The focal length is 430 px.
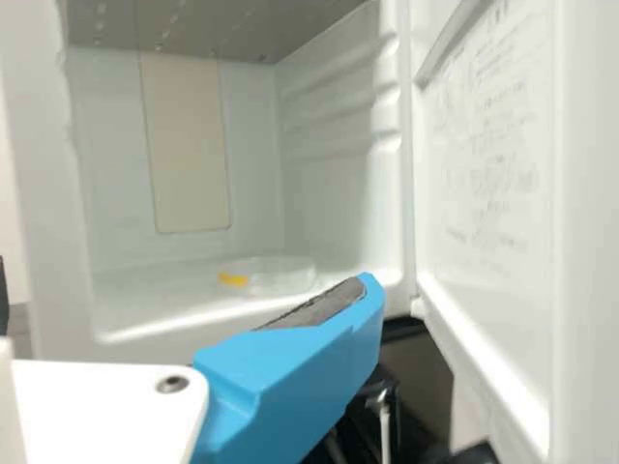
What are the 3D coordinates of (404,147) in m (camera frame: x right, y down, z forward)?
(0.086, -0.076, 0.393)

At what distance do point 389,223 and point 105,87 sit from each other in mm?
376

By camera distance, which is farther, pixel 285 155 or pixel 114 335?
pixel 285 155

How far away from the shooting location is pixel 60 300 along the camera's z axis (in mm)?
274

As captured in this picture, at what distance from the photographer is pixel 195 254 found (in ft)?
1.91

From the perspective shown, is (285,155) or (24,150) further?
(285,155)

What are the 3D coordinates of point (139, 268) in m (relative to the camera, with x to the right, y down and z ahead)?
(-0.206, 0.045, 0.531)

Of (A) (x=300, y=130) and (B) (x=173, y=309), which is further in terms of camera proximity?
(A) (x=300, y=130)

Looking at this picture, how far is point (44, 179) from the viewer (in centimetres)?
26.6

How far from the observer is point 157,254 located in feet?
1.84

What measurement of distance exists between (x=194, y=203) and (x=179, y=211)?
0.02m

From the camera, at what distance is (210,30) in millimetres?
490

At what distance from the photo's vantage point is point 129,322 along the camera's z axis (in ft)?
1.03

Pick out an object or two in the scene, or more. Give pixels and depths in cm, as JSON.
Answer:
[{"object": "dish", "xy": [281, 275], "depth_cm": 35.9}]

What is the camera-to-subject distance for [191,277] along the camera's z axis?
45.1 cm

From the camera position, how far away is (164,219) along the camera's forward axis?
562 mm

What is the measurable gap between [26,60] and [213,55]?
1.071ft

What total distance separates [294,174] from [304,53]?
15.0 cm
